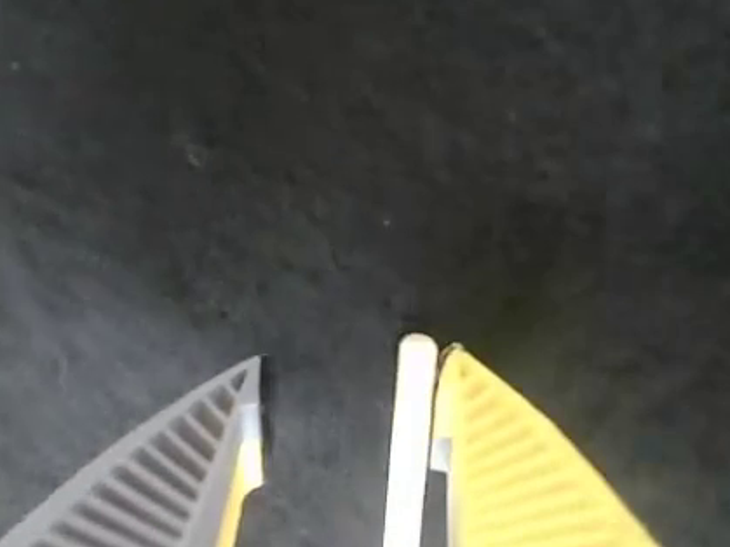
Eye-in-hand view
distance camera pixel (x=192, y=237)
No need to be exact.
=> ~117mm
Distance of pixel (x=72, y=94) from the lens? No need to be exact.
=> ~110mm
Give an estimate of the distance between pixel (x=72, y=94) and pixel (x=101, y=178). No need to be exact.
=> ~13mm
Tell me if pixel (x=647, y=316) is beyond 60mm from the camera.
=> yes
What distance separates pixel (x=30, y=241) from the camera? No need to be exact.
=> ~118mm
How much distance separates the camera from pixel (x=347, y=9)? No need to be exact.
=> ~106mm
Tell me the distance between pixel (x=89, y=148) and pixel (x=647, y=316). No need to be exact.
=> ~85mm
